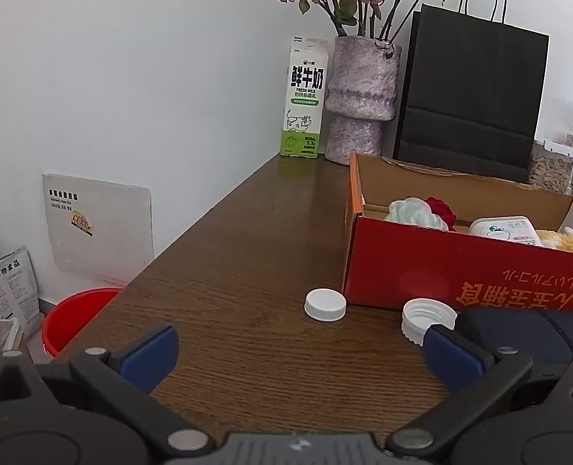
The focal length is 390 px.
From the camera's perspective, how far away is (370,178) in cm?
46.9

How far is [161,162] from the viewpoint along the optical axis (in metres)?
0.917

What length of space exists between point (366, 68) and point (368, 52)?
0.029m

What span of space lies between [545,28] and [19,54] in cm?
142.3

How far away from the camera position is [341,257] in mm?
359

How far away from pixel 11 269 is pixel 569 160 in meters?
1.617

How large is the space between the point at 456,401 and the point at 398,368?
168 mm

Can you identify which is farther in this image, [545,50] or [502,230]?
[545,50]

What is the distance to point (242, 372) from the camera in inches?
8.42

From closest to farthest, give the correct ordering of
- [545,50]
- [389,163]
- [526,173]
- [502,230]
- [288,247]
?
[502,230] < [288,247] < [389,163] < [545,50] < [526,173]

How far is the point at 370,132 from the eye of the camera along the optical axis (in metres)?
0.682

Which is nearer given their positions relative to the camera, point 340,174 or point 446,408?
point 446,408

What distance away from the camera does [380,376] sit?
0.712ft

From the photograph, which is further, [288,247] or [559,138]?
[559,138]

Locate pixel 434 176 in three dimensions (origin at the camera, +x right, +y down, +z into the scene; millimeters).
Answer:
(184, -70, 454)

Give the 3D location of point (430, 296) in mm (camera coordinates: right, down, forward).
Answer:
(107, 48, 269)

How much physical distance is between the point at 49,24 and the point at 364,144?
3.128 ft

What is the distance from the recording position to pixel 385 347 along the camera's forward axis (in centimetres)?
24.2

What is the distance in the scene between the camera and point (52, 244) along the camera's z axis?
1.116m

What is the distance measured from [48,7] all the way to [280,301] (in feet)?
3.686

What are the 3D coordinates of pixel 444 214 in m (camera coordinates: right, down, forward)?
(0.154, -0.018, 0.354)

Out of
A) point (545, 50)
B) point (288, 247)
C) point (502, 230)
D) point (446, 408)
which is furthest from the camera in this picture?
point (545, 50)

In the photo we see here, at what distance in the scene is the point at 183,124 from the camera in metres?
0.866
